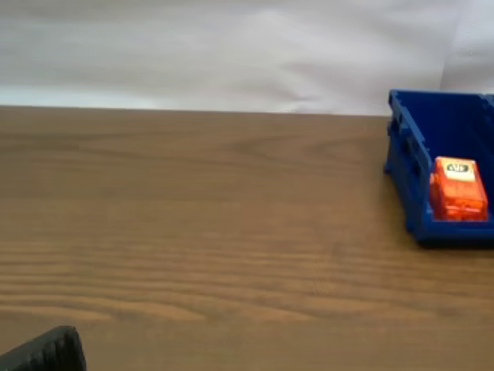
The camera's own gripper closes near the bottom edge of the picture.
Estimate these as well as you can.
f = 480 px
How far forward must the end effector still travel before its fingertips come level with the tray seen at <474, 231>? Approximately 25.5 centimeters.
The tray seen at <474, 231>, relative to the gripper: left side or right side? Right.
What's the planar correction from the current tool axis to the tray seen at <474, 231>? 11.9 centimeters to the right; 12.5 centimeters down.
